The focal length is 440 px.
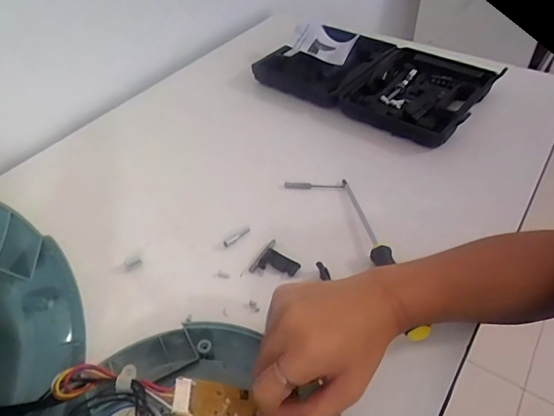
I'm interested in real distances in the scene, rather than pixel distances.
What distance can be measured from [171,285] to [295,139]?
0.900 feet

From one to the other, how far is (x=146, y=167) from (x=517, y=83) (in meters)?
0.541

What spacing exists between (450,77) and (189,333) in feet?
1.748

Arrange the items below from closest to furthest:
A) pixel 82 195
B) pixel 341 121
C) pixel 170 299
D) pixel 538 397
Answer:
pixel 170 299 < pixel 82 195 < pixel 341 121 < pixel 538 397

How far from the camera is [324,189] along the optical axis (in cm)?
53.8

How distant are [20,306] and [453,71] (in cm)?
63.5

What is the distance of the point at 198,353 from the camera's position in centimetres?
37.0

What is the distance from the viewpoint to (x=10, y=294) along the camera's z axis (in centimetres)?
33.8

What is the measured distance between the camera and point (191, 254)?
0.475 metres

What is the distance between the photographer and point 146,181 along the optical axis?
536 mm

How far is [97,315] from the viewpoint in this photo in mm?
433

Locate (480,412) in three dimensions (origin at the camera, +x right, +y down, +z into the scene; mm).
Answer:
(484, 484, 1044)

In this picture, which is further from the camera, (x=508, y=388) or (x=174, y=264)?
(x=508, y=388)

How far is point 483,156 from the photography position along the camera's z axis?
613mm

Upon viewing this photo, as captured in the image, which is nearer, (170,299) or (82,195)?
(170,299)

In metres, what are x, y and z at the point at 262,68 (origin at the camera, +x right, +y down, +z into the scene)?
(-0.022, -0.217, 0.687)

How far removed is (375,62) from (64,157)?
1.551ft

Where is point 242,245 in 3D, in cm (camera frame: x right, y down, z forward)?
(-3.8, 4.1, 48.4)

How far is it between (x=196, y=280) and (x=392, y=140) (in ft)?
1.051

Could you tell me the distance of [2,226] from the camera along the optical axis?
310 mm

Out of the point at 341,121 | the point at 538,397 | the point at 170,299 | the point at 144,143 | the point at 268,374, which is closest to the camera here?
the point at 268,374

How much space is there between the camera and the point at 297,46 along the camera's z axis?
715mm

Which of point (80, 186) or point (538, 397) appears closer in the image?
point (80, 186)
